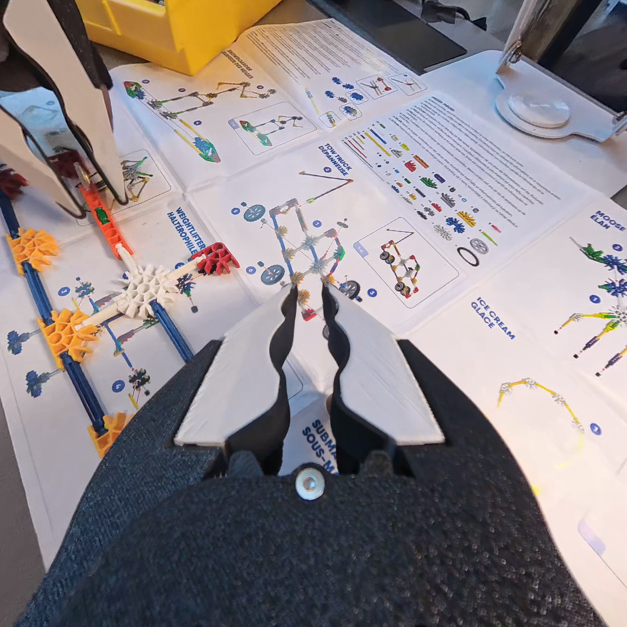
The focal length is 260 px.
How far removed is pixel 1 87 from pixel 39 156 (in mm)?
73

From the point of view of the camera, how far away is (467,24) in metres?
0.36

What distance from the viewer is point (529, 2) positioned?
24.7 centimetres

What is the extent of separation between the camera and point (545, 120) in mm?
263

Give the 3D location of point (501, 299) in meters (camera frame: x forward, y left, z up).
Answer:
(0.189, -0.135, 0.010)

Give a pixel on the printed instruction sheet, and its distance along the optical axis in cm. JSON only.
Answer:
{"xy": [441, 339], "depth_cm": 17.4}

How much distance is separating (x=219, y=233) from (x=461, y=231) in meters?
0.19

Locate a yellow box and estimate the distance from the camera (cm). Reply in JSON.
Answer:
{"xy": [163, 30], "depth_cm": 22.8}

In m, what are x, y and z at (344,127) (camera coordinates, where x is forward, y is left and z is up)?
(0.256, -0.030, 0.181)

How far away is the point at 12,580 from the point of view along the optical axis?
11.6 cm

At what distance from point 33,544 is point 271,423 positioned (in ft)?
0.49

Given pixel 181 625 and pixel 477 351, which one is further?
pixel 477 351

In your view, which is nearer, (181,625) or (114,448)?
(181,625)

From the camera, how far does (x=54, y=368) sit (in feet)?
0.50

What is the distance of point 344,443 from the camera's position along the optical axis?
77mm

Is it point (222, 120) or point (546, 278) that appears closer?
point (546, 278)

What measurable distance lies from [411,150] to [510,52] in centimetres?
17.8

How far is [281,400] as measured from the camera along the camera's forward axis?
0.07m

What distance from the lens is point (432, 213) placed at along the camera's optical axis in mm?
220
